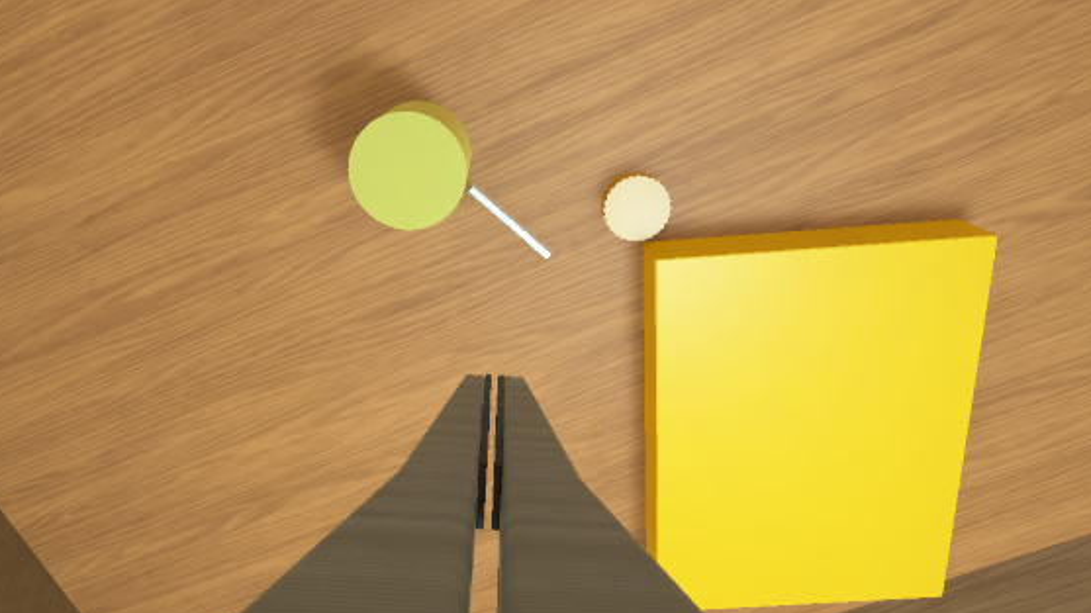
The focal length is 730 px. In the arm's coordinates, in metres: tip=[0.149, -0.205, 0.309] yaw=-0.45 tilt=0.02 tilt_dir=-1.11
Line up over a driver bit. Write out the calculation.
Driver bit: at (510, 222)
Where the gripper would land: (495, 137)
Offset right in the picture: about 0.011 m
Offset up in the picture: about -0.050 m
Picture right, in the arm's axes = (cos(yaw), sin(yaw)) = (cos(-0.45), sin(-0.45)) = (0.900, -0.435)
Picture up, in the arm's axes = (-sin(yaw), cos(yaw)) = (0.435, 0.900)
Move = offset right * picture right + offset up * picture up = 0.011 * (0.900, -0.435) + (-0.050) * (0.435, 0.900) = (-0.012, -0.050) m
New position = tip + move = (0.149, -0.205) + (-0.012, -0.050) = (0.137, -0.255) m
Distance to move = sqrt((-0.012)^2 + (-0.050)^2) = 0.051 m
Already lined up (within 0.02 m)? 0.051 >= 0.02, so no
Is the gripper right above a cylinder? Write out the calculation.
Cylinder: at (410, 165)
Where the gripper would land: (495, 137)
Offset right in the picture: about -0.043 m
Offset up in the picture: about -0.007 m
Picture right, in the arm's axes = (cos(yaw), sin(yaw)) = (cos(-0.45), sin(-0.45)) = (0.900, -0.435)
Picture up, in the arm's axes = (-sin(yaw), cos(yaw)) = (0.435, 0.900)
Move = offset right * picture right + offset up * picture up = -0.043 * (0.900, -0.435) + (-0.007) * (0.435, 0.900) = (-0.042, 0.012) m
New position = tip + move = (0.149, -0.205) + (-0.042, 0.012) = (0.107, -0.193) m
Distance to move = sqrt((-0.042)^2 + 0.012^2) = 0.044 m
Lined up (within 0.02 m)? 0.044 >= 0.02, so no
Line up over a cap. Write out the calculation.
Cap: at (635, 206)
Where the gripper would land: (495, 137)
Offset right in the picture: about 0.086 m
Offset up in the picture: about -0.036 m
Picture right, in the arm's axes = (cos(yaw), sin(yaw)) = (cos(-0.45), sin(-0.45)) = (0.900, -0.435)
Picture up, in the arm's axes = (-sin(yaw), cos(yaw)) = (0.435, 0.900)
Move = offset right * picture right + offset up * picture up = 0.086 * (0.900, -0.435) + (-0.036) * (0.435, 0.900) = (0.062, -0.070) m
New position = tip + move = (0.149, -0.205) + (0.062, -0.070) = (0.211, -0.275) m
Distance to move = sqrt(0.062^2 + (-0.070)^2) = 0.094 m
Already lined up (within 0.02 m)? 0.094 >= 0.02, so no
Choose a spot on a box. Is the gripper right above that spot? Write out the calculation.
Box: at (809, 408)
Where the gripper would land: (495, 137)
Offset right in the picture: about 0.201 m
Offset up in the picture: about -0.153 m
Picture right, in the arm's axes = (cos(yaw), sin(yaw)) = (cos(-0.45), sin(-0.45)) = (0.900, -0.435)
Picture up, in the arm's axes = (-sin(yaw), cos(yaw)) = (0.435, 0.900)
Move = offset right * picture right + offset up * picture up = 0.201 * (0.900, -0.435) + (-0.153) * (0.435, 0.900) = (0.114, -0.225) m
New position = tip + move = (0.149, -0.205) + (0.114, -0.225) = (0.263, -0.430) m
Distance to move = sqrt(0.114^2 + (-0.225)^2) = 0.252 m
Lined up (within 0.02 m)? 0.252 >= 0.02, so no
